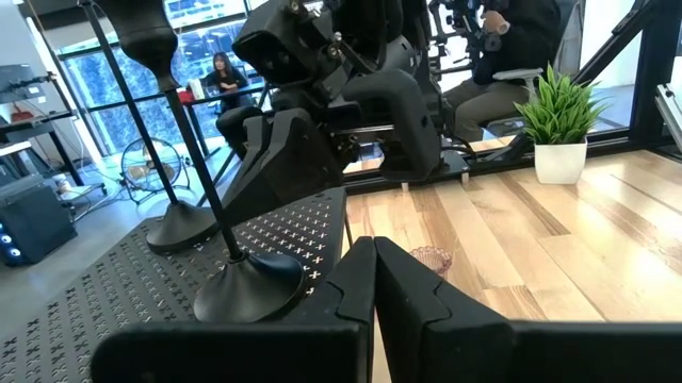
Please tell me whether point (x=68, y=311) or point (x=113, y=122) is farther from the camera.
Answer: point (x=113, y=122)
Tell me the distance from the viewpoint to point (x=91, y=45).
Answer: 398.0cm
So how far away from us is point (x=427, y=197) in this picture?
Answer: 61.9cm
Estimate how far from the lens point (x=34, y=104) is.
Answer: 357.1cm
